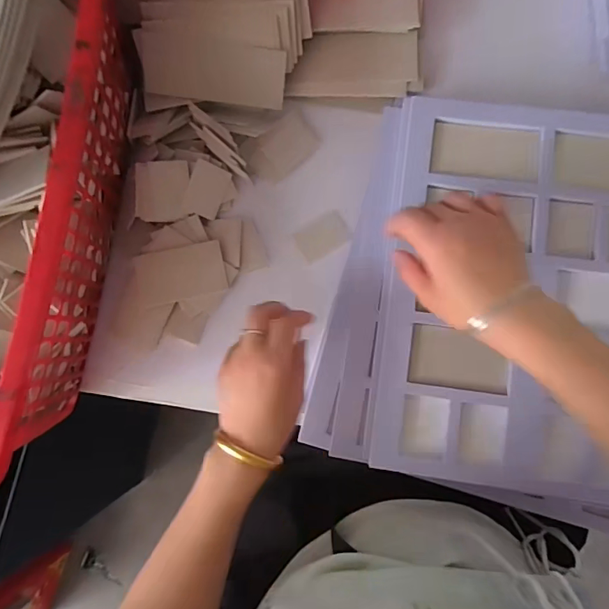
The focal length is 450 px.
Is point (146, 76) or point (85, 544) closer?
point (146, 76)

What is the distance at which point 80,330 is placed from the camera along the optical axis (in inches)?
16.78

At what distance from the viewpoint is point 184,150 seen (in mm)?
472

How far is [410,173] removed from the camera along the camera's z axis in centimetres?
43.2

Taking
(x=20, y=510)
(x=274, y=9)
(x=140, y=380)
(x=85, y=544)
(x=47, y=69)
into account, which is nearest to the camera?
(x=47, y=69)

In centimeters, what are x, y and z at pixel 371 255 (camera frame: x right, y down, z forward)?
(6.6, -4.9, 44.9)

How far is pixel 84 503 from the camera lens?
1.065 meters

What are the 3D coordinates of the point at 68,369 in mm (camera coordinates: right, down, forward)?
(-224, 62, 431)

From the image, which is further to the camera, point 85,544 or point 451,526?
point 85,544

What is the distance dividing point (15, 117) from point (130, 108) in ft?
0.433

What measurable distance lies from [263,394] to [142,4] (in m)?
0.377

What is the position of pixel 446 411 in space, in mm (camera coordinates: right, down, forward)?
(128, 96, 407)

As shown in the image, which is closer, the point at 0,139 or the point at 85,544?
the point at 0,139

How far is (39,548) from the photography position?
0.991m

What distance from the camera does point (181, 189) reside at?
46.5 cm

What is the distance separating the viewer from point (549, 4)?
471 millimetres

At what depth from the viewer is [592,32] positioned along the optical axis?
462mm

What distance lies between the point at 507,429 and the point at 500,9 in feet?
1.430

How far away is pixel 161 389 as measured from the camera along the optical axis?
479 millimetres

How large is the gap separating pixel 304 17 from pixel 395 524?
0.473m

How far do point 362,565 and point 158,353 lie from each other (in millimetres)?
279

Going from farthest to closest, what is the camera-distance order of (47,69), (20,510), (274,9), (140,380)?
(20,510) → (140,380) → (274,9) → (47,69)

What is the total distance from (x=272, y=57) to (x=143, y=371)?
34.2 centimetres
